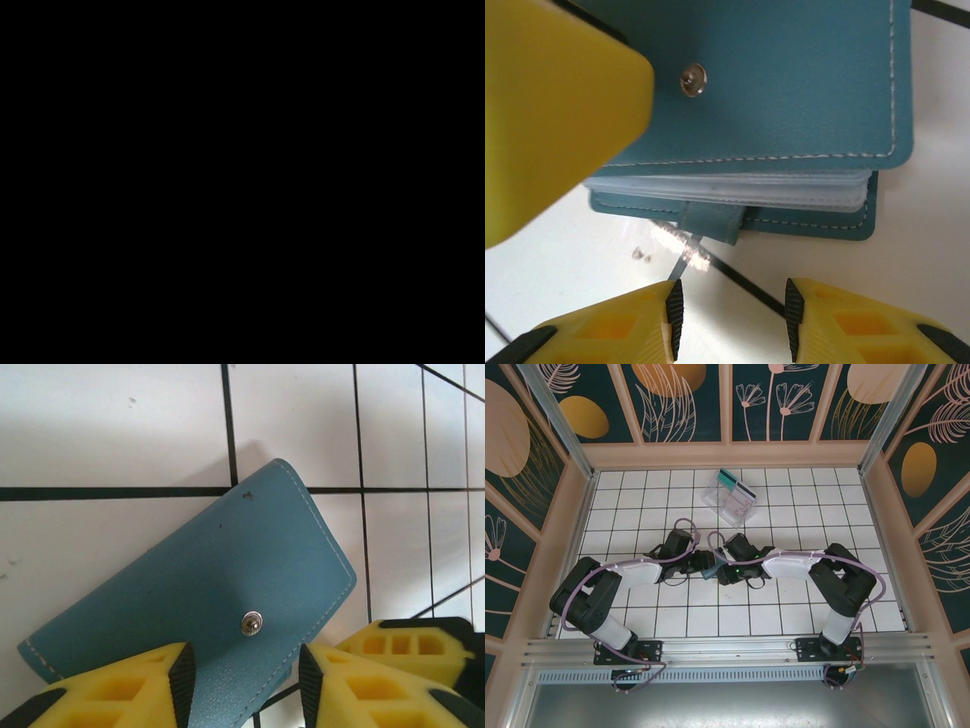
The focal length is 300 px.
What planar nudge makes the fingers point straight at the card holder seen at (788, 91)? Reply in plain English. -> 0.5 in to the right and 2.4 in up.
